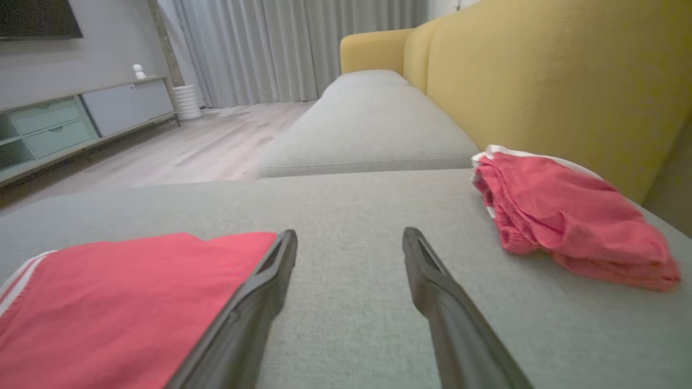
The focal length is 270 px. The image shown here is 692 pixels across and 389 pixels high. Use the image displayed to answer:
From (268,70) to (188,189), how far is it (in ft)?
11.661

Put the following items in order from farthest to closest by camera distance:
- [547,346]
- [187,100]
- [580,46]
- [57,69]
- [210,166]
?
1. [187,100]
2. [57,69]
3. [210,166]
4. [580,46]
5. [547,346]

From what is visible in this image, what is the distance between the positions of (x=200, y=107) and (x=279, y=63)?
4.209ft

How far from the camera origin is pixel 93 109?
6.086 feet

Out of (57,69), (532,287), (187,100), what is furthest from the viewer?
(187,100)

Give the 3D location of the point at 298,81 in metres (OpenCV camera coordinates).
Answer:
(-0.625, -1.753, 3.437)

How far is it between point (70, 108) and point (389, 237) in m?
2.517

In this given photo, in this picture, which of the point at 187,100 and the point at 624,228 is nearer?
the point at 624,228

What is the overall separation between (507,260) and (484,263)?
0.072ft

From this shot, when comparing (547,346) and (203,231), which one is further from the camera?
(203,231)

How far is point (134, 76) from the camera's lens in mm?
2513

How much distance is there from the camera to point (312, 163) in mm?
607

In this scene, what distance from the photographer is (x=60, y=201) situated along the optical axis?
1.505ft

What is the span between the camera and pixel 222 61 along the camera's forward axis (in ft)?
11.020

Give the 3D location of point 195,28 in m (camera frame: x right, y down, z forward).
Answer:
(-1.834, -2.288, 3.158)

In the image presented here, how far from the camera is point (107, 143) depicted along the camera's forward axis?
7.927 feet

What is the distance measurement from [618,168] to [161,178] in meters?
1.947

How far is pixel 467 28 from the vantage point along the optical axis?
788 millimetres

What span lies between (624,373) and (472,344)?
18.4 centimetres

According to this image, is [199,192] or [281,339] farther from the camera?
[199,192]

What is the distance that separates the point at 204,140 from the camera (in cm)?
220.3

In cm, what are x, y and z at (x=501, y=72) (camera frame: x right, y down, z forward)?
(33.9, -31.3, 56.7)

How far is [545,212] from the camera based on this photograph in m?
0.219
